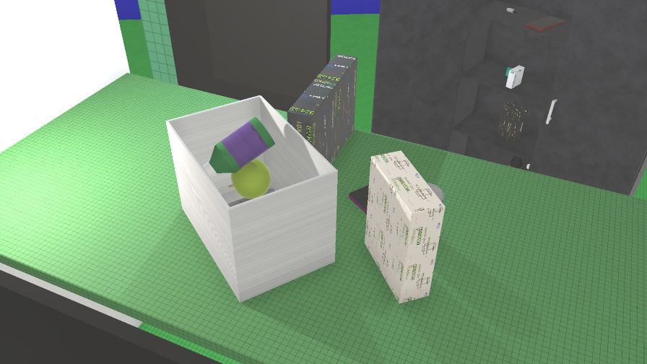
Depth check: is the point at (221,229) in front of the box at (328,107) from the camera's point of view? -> yes
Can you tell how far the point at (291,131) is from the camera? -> ~106.7 cm
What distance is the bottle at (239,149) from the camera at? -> ~103.1 cm
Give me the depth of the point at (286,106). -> ~238.0 cm
